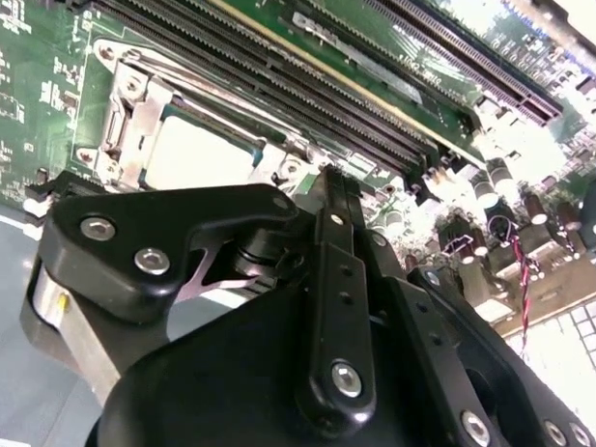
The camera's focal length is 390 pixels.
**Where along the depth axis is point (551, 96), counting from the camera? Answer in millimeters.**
about 134 millimeters

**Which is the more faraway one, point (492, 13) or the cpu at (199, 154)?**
the cpu at (199, 154)

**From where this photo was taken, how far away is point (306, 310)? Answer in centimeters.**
about 7.9 centimeters

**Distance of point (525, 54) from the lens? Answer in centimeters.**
about 12.5 centimeters

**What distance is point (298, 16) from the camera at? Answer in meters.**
about 0.110 meters

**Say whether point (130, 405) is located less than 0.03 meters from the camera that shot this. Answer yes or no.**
no

